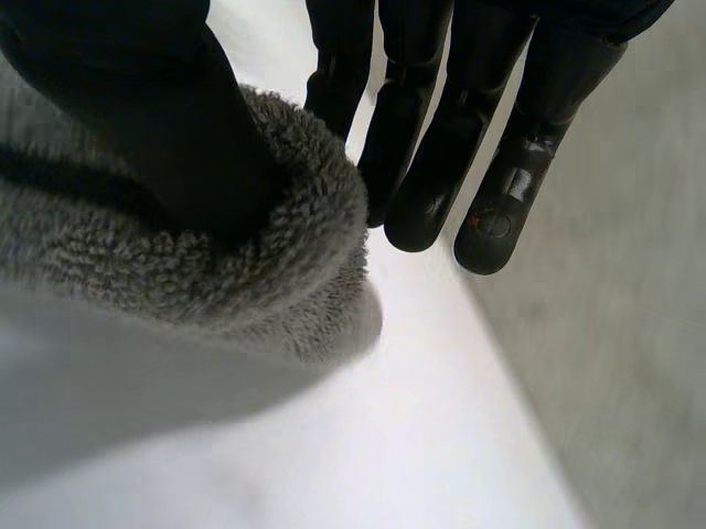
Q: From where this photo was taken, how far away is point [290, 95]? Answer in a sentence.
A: The camera sees point [290, 95] at a depth of 19.2 in.
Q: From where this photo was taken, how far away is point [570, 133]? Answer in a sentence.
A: The camera sees point [570, 133] at a depth of 23.4 in.
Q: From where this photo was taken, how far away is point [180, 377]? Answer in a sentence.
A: The camera sees point [180, 377] at a depth of 8.2 in.
